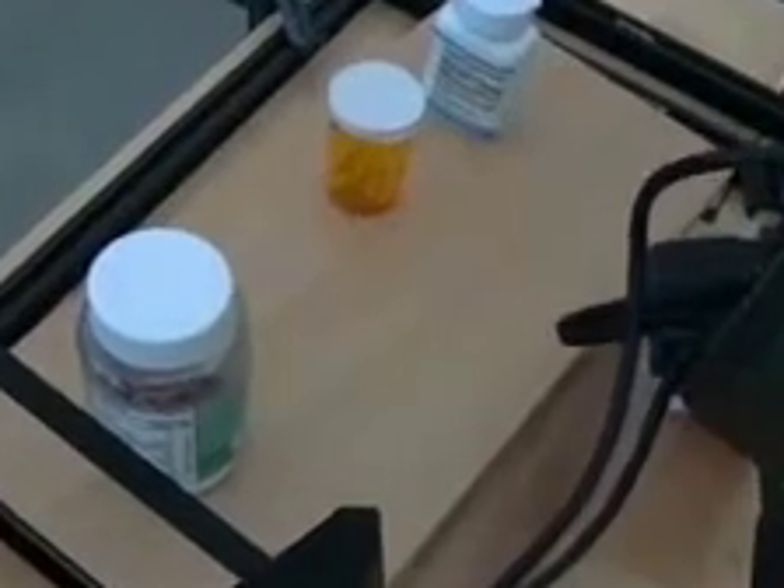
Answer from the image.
width of the white cap at column 159, row 281?
A: 0.082 m
B: 0.050 m
=> B
Is the white-capped medicine bottle at column 484, row 29 farther from the camera than the white cap at column 159, row 281, or is it the other way around?
A: the white-capped medicine bottle
B: the white cap
=> A
